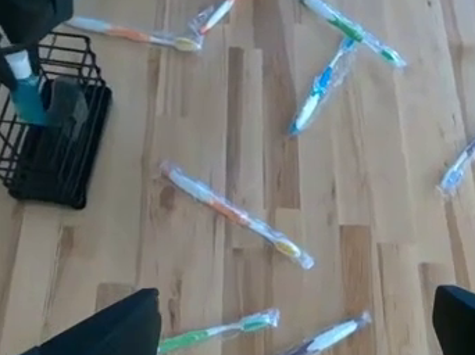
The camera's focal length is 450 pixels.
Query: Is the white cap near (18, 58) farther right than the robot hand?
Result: no
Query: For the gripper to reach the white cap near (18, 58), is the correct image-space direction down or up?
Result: up
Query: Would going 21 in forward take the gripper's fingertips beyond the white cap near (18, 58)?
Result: yes
